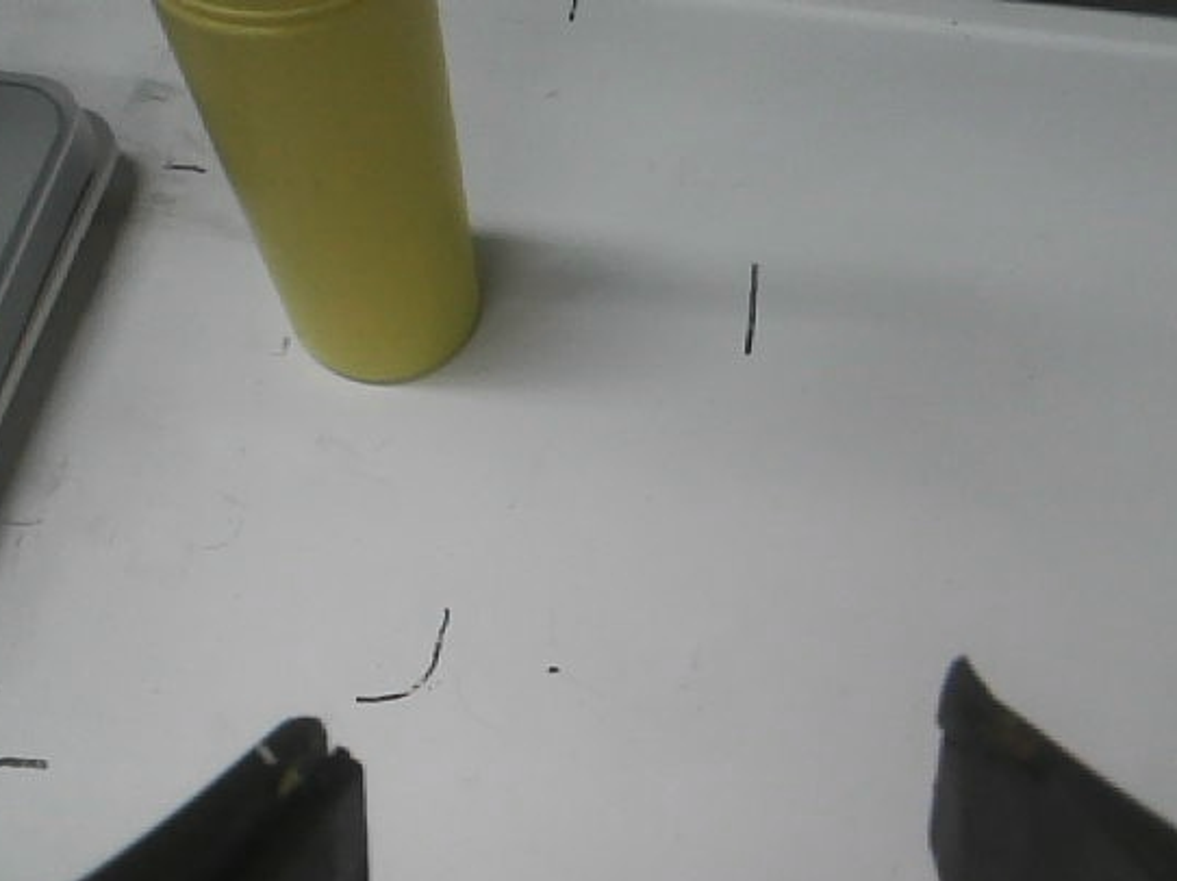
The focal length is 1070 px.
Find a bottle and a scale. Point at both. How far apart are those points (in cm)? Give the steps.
Bottle: at (320, 96), depth ~ 24.1 cm
Scale: at (22, 161), depth ~ 33.9 cm
Difference across the image ~ 12.1 cm
Depth difference = 33.9 - 24.1 = 9.8 cm
Straight-line distance = sqrt(difference across the image**2 + depth difference**2) = sqrt(12.1**2 + 9.8**2) = 15.6 cm
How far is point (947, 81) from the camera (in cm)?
41.8
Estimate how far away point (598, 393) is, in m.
0.352
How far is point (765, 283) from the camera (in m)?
0.374
